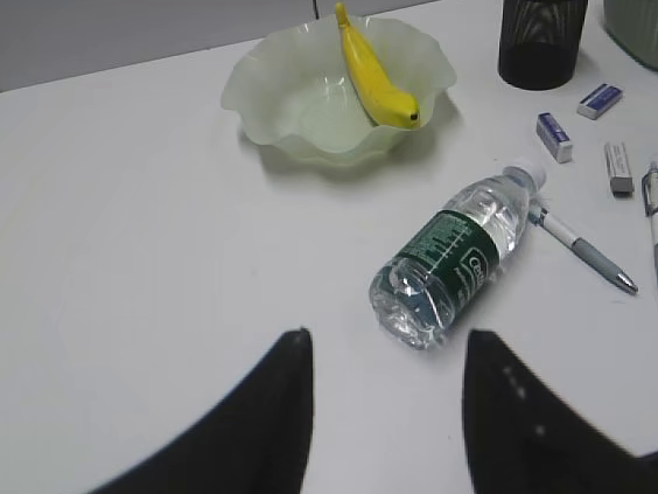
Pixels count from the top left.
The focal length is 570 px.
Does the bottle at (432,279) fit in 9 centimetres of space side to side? yes
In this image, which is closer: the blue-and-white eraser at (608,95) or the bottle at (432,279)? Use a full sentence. Comparing the blue-and-white eraser at (608,95) with the bottle at (432,279), the nearer to the camera is the bottle.
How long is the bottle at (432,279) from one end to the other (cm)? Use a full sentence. Taking its longest dimension, the bottle at (432,279) measures about 17.2 centimetres.
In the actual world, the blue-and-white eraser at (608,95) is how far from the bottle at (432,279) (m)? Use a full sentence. The distance separating the blue-and-white eraser at (608,95) and the bottle at (432,279) is roughly 0.302 metres.
